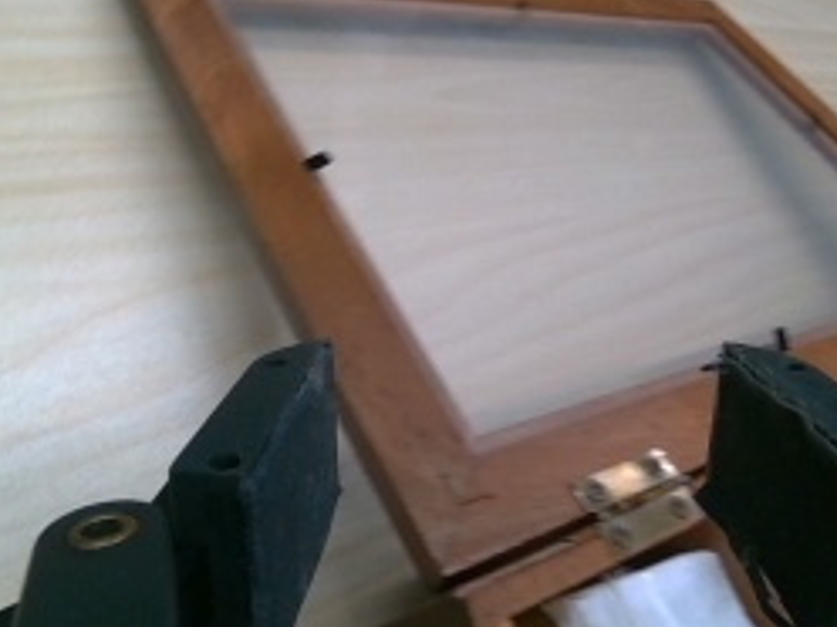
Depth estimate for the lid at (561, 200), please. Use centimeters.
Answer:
The camera is 24.7 centimeters from the lid at (561, 200).
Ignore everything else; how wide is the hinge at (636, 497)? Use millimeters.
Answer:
Probably around 16 millimeters.
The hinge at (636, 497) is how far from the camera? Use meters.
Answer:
About 0.138 meters.
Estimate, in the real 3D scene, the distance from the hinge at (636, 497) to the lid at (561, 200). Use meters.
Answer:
I'd say 0.136 meters.
